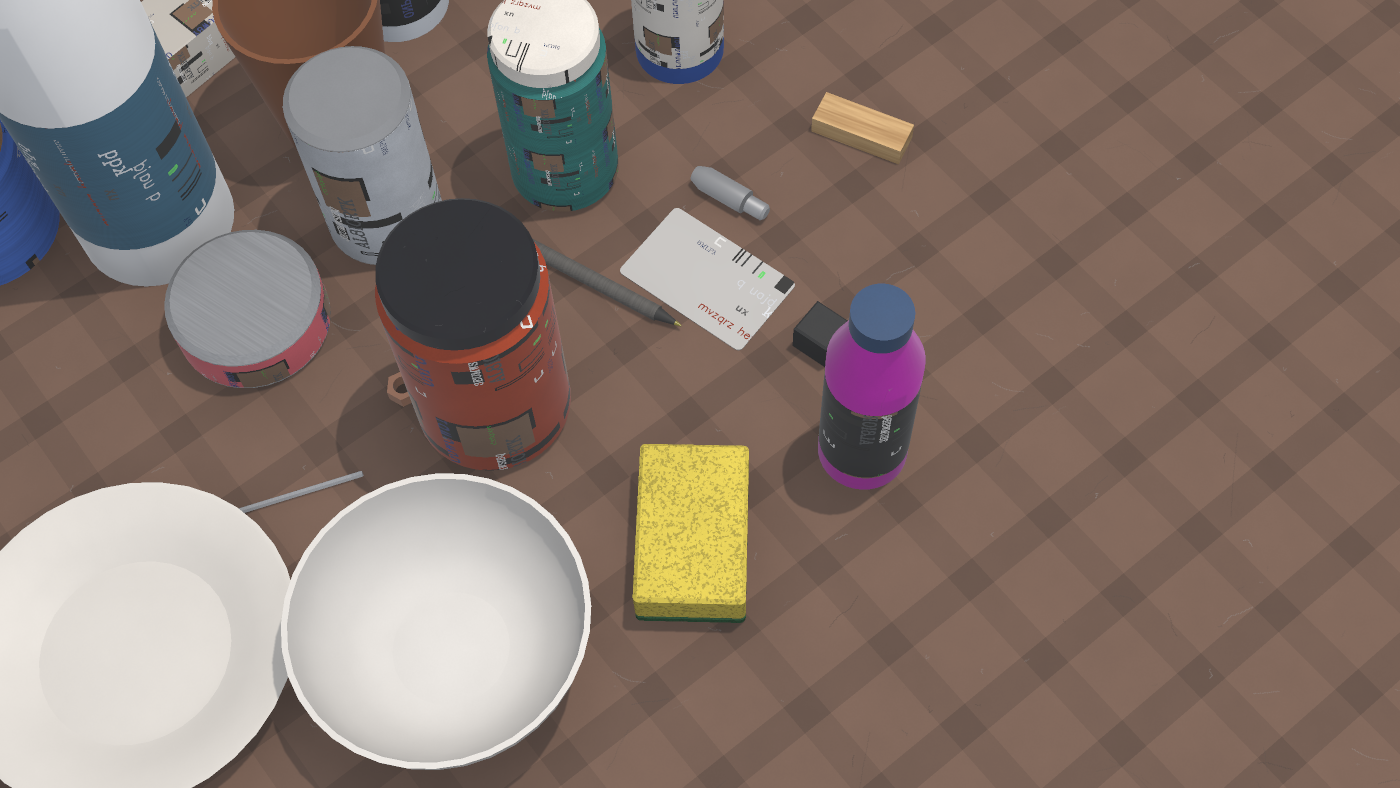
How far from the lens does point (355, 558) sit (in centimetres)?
90.2

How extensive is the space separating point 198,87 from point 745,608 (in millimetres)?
469

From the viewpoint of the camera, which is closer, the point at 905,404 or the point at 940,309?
the point at 905,404

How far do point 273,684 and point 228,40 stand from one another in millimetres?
339

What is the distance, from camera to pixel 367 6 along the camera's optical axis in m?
0.995

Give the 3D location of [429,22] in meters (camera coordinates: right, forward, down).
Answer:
(-0.164, 1.077, -0.225)

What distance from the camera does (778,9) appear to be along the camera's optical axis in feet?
3.560

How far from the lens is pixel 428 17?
107.3cm

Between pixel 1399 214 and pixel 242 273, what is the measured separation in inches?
25.59

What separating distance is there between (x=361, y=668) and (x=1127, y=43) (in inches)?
22.78

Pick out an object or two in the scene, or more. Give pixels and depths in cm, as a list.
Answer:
- bottle (871, 389): 84.3 cm

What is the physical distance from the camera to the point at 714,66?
1063mm

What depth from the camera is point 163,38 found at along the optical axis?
1.036 meters

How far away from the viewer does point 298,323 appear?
3.132ft

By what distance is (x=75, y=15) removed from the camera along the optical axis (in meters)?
0.813

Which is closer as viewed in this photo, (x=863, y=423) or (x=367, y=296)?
(x=863, y=423)

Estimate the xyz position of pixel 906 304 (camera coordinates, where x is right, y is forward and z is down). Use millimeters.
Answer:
(95, 819, -41)
